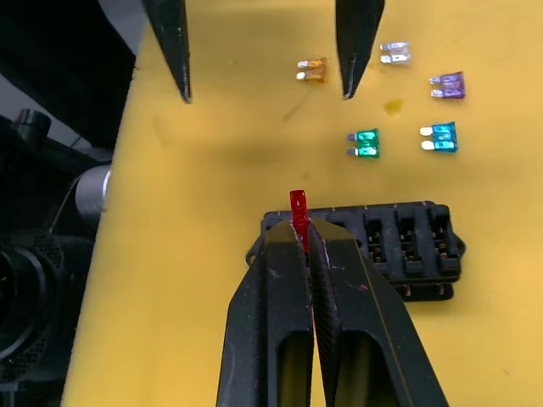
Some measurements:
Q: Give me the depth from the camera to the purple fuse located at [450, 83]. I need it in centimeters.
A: 20.3 centimeters.
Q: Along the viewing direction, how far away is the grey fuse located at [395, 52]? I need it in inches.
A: 8.7 inches.
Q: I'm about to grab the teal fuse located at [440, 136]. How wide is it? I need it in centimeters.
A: 1.8 centimeters.
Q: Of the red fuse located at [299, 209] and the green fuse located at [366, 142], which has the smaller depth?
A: The red fuse.
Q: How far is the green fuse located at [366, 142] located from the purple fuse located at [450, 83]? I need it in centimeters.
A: 6.8 centimeters.
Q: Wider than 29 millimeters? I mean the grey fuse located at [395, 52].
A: No.
